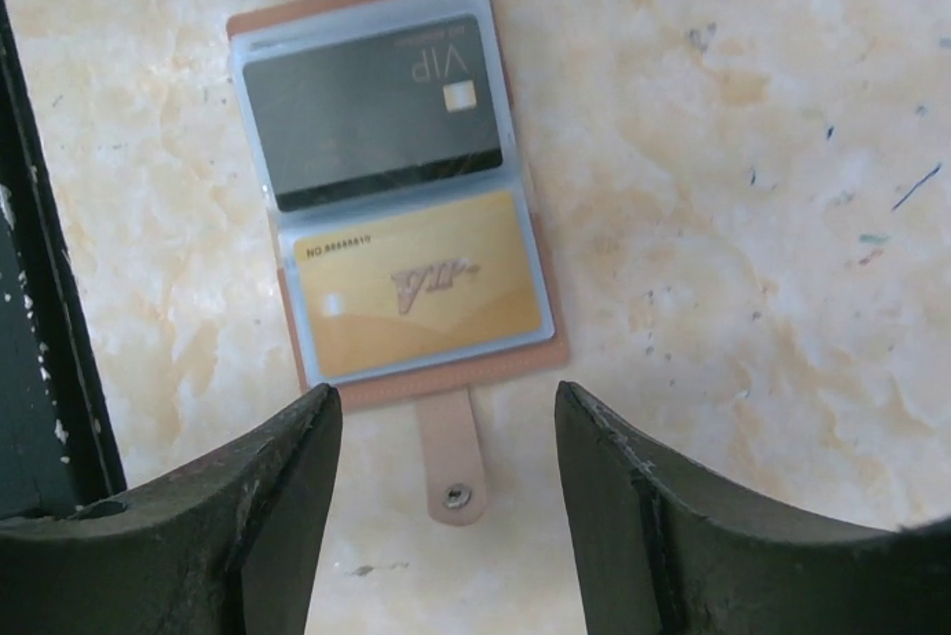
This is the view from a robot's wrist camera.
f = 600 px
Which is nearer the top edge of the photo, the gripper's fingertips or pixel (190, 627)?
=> the gripper's fingertips
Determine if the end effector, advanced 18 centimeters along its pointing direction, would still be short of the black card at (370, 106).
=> no
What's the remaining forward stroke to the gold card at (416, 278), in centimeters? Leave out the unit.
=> 7.4
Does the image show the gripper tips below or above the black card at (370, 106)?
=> below
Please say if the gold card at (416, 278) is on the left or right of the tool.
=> left
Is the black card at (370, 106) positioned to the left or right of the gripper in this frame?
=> left
